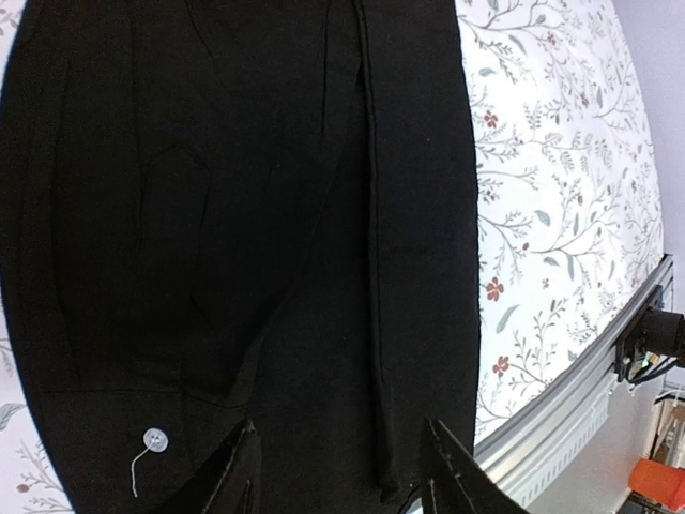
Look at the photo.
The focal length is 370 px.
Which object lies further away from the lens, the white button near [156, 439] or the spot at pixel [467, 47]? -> The spot at pixel [467, 47].
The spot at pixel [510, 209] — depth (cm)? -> 25 centimeters.
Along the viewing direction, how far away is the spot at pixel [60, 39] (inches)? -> 5 inches.
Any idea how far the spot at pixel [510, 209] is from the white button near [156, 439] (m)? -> 0.26 meters.
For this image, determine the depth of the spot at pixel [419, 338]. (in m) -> 0.20 meters.
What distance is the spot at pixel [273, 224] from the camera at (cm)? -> 16 centimeters.
